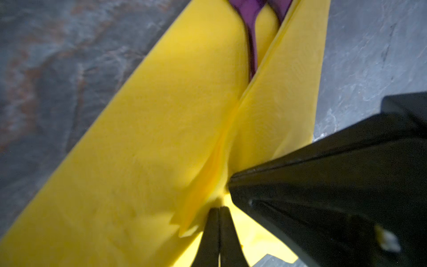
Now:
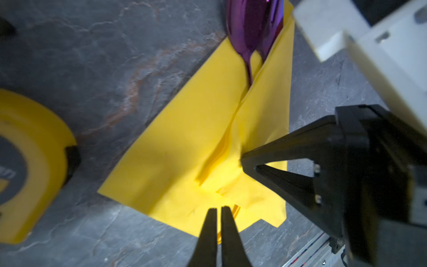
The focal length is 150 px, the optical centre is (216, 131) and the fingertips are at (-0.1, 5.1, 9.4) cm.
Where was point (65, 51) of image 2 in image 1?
out of view
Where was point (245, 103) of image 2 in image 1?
[248, 97]
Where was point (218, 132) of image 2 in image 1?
[206, 143]
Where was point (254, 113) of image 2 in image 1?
[262, 111]
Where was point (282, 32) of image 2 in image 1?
out of view
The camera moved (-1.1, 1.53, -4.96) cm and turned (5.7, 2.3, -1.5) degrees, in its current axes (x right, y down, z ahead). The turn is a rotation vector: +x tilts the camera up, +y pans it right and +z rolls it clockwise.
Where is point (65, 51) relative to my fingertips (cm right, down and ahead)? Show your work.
Same point in image 1: out of view, so can't triangulate
Depth by eye ≈ 7.9 cm
Right of the camera ≈ -8.0 cm
Down from the camera ≈ -3.9 cm
Offset = (right, down, depth) − fingertips = (-8.0, -3.9, 7.9) − (-0.1, 5.1, 9.4) = (-7.9, -9.0, -1.5) cm
Between the fingers? no
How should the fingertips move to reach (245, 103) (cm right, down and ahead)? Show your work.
Same point in image 1: (248, 97)
Lens distortion: small
With the camera's turn undone = (248, 97) rotated by (-5.7, -2.3, 1.5) degrees = (242, 113)
Shift in y = 113 − 103 = 10 px
Pixels from centre = 113 − 131 = -18 px
Depth = (focal length × move down − pixels from centre × move ahead) ÷ shift = (150 × 1.53 − (-18) × (-4.96)) ÷ 10 = (229.5 − 89.28) ÷ 10 = 140.22 ÷ 10 = 14.0 cm
Right of the camera ≈ 2.8 cm
Down from the camera ≈ -2.5 cm
Offset = (right, down, depth) − fingertips = (2.8, -2.5, 14.0) − (-0.1, 5.1, 9.4) = (2.9, -7.6, 4.6) cm
Between the fingers? no
